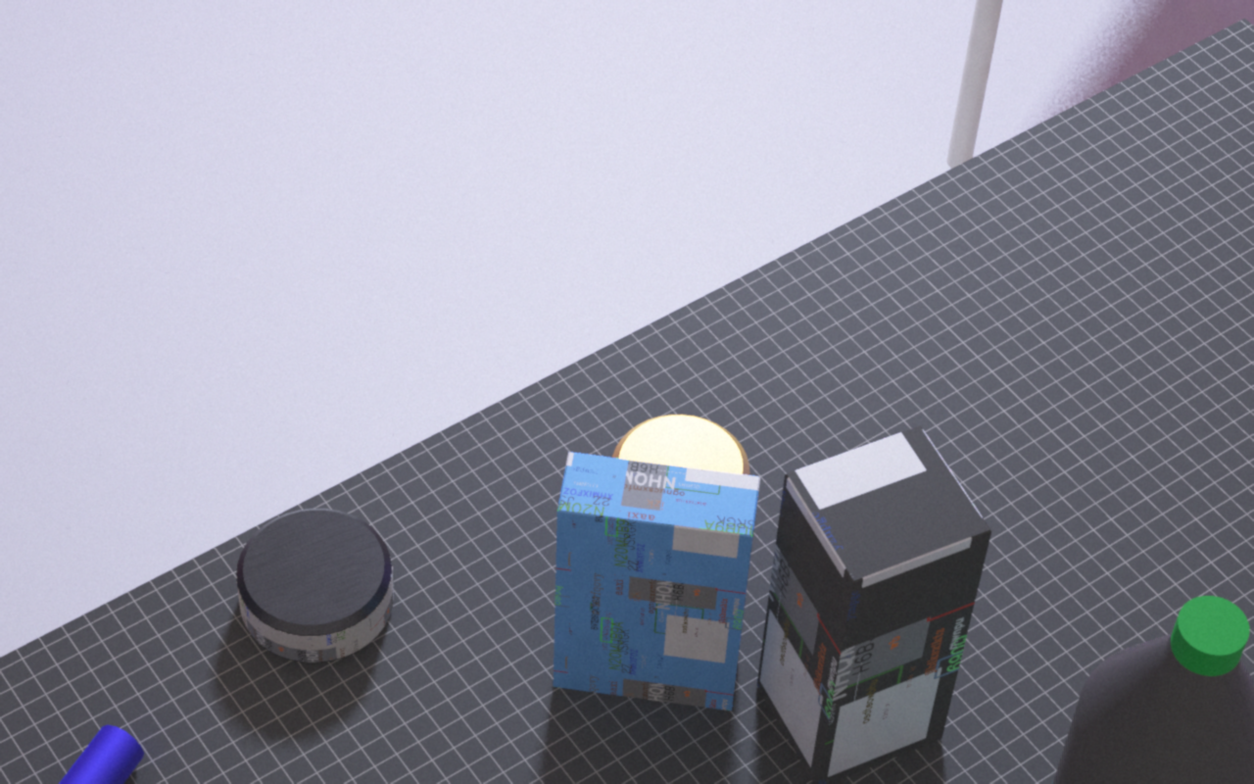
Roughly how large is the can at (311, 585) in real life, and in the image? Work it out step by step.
Real size ≈ 8.4 cm
Edge pixels: (237, 585), (393, 585)
Size in the image = 393 − 237 = 156 px
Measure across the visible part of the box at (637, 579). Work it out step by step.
Real size ≈ 9.8 cm
Edge pixels: (555, 569), (746, 593)
Size in the image = √((746 − 555)² + (593 − 569)²) = 193 px
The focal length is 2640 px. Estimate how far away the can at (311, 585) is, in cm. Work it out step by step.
Distance from the camera = focal length × real size / size in the image = 2640 × 8.4 / 156 = 142.2 cm
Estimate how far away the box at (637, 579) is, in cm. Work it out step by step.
Distance from the camera = focal length × real size / size in the image = 2640 × 9.8 / 193 = 134.1 cm
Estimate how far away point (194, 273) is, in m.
2.771
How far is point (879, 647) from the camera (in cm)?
131.6
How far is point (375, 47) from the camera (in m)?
2.996
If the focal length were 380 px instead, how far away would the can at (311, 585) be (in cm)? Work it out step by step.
Distance from the camera = focal length × real size / size in the image = 380 × 8.4 / 156 = 20.5 cm
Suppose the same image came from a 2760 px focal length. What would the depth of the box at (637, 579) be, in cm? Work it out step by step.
Distance from the camera = focal length × real size / size in the image = 2760 × 9.8 / 193 = 140.1 cm
